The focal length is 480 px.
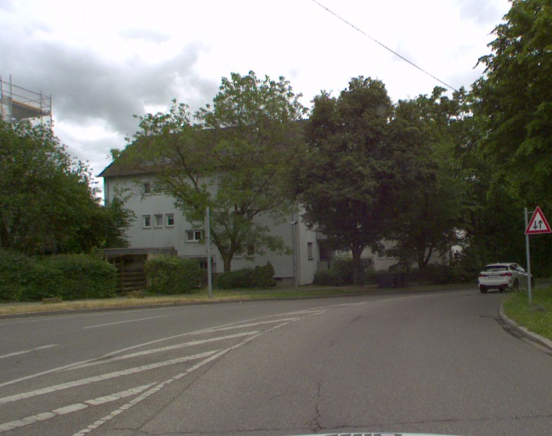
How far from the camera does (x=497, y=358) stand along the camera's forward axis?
6720 millimetres

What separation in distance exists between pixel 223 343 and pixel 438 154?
22.6m

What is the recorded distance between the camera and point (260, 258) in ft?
129

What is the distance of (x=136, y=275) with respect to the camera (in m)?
29.8

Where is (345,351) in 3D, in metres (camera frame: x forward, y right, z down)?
(7.65, 1.17, 2.13)

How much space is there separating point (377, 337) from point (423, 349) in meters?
1.41

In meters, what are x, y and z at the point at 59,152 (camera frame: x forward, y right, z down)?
(25.17, -9.86, -2.97)

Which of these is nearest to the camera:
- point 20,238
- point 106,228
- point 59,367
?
point 59,367

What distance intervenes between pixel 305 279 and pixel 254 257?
14.8 feet

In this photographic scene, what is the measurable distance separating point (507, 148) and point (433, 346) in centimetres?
961

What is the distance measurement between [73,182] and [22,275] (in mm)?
5616

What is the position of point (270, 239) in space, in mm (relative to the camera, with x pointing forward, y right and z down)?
(33070, -114, 1460)

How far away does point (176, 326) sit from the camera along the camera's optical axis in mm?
11075

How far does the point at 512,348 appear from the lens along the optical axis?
7.36 m

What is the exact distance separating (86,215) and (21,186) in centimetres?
326

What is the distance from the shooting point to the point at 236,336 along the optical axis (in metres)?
9.23

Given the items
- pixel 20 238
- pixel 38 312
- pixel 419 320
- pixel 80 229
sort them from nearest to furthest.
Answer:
pixel 419 320
pixel 38 312
pixel 20 238
pixel 80 229

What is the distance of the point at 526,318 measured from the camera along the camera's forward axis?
383 inches

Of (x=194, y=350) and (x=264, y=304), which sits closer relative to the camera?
(x=194, y=350)

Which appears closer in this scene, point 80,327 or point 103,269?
point 80,327

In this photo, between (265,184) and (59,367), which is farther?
(265,184)

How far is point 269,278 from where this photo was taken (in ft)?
110

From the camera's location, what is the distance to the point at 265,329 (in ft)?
33.1
